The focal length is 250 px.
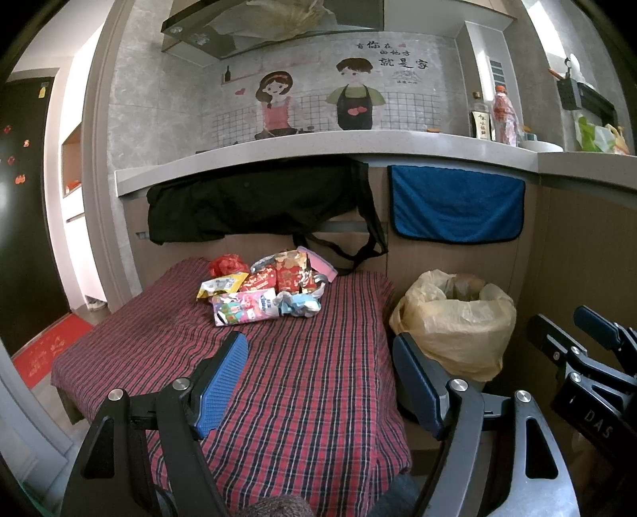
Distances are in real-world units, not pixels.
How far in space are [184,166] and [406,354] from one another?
0.709m

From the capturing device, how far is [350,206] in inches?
21.35

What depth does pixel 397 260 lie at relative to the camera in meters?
0.567

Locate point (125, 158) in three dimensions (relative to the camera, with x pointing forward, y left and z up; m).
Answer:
(0.663, 0.760, 0.434)

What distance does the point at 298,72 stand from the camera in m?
0.896

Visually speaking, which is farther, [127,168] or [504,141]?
[127,168]

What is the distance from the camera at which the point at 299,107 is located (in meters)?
0.968

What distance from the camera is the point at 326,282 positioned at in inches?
19.29

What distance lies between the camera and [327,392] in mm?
262

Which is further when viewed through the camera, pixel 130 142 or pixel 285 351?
pixel 130 142

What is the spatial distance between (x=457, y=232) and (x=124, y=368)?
70.9 centimetres

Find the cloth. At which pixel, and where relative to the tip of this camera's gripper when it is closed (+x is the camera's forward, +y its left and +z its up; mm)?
(286, 382), offset (149, 40, -106)

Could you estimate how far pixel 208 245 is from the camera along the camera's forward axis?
2.197 feet

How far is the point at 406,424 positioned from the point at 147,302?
2.182ft

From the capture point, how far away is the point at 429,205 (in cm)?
49.4

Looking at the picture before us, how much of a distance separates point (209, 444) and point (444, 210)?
1.929ft

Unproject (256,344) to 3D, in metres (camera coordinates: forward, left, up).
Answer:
(0.351, 0.094, -0.115)

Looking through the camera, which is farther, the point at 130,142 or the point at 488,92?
the point at 130,142
